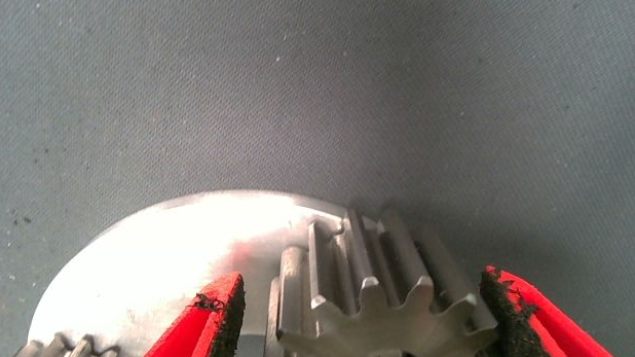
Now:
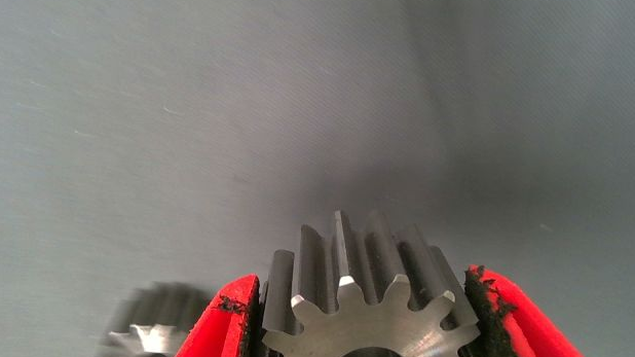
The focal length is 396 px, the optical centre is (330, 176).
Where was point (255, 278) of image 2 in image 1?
on the gripper
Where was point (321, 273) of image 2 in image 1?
on the gripper
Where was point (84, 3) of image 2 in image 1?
out of view
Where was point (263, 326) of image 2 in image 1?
on the gripper
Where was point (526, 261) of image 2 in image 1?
out of view
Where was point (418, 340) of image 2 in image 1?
moved
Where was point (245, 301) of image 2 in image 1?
on the gripper
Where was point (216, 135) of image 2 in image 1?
out of view
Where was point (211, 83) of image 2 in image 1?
out of view
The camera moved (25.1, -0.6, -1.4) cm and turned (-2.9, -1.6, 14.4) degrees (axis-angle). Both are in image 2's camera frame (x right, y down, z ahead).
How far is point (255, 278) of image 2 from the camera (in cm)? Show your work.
Match in image 1: it moves with the camera, so can't triangulate
Depth by eye ~ 8.5 cm
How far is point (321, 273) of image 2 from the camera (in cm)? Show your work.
Match in image 1: it moves with the camera, so can't triangulate
Depth by eye ~ 8.4 cm
